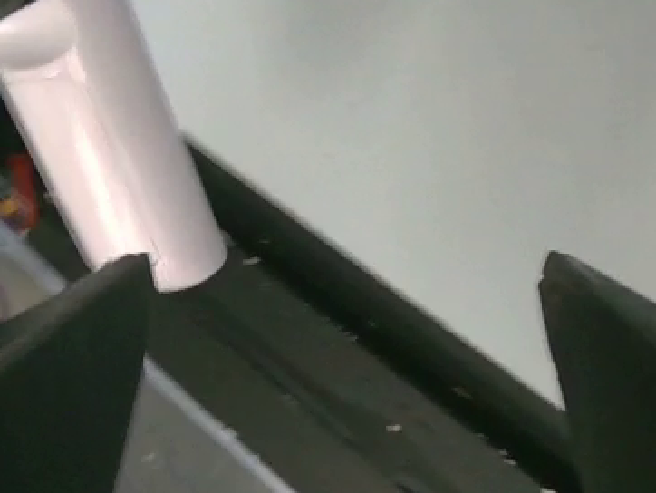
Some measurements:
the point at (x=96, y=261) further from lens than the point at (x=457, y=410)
no
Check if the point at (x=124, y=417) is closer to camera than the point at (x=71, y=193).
yes
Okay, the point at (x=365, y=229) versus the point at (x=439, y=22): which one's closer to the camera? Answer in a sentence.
Of the point at (x=365, y=229) and the point at (x=439, y=22), the shallower in depth is the point at (x=439, y=22).
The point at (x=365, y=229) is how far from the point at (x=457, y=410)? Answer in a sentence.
From the point at (x=457, y=410) to the point at (x=365, y=229) it is 11.3 centimetres.
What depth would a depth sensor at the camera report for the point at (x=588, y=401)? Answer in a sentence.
From where the picture was taken, the point at (x=588, y=401) is about 12.2 centimetres away.
